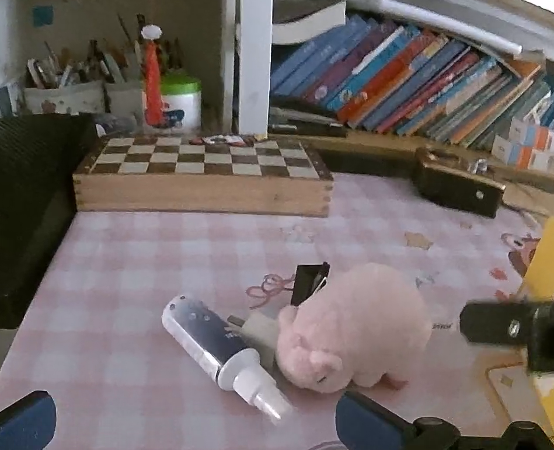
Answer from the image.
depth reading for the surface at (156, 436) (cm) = 23.5
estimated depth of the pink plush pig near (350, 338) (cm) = 25.9
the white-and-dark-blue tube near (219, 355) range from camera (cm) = 26.6
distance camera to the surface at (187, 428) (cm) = 24.4
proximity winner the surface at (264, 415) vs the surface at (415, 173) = surface at (264, 415)
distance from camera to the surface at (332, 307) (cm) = 26.7
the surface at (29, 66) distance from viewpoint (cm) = 62.4
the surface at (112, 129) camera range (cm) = 66.1
